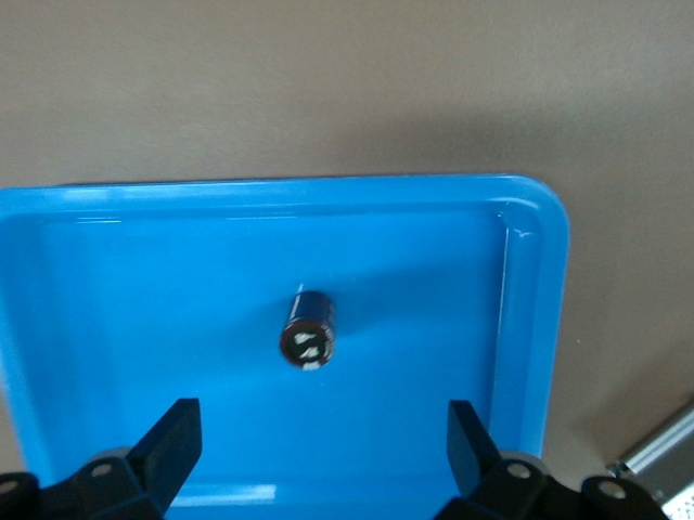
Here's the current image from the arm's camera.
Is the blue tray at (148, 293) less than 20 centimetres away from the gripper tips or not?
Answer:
Yes.
